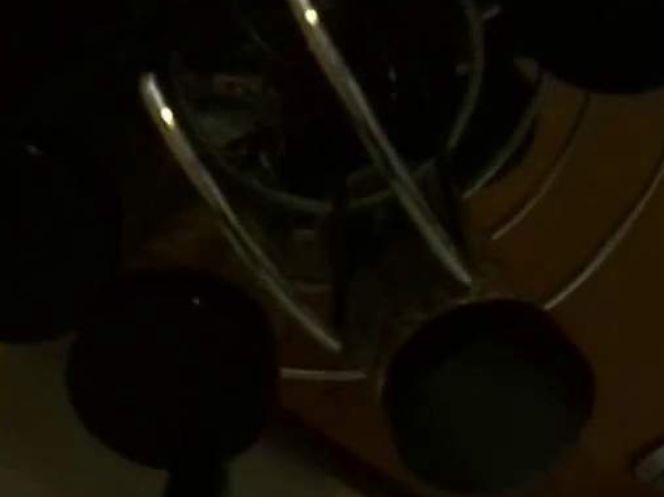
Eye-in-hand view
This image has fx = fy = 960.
The spot at pixel (655,417) sits 481 mm from the camera.
The spot at pixel (622,212) lies at a distance from the spot at pixel (633,427) of about 121 mm.
The straight-line distance between the spot at pixel (407,291) and the spot at pixel (80,276) is 71 mm.
The estimated depth of the spot at pixel (407,291) from the camera is 213 mm.
The distance from the camera to the spot at pixel (80,276) is 186 mm.
The spot at pixel (528,393) lies at roughly 197 mm from the camera.
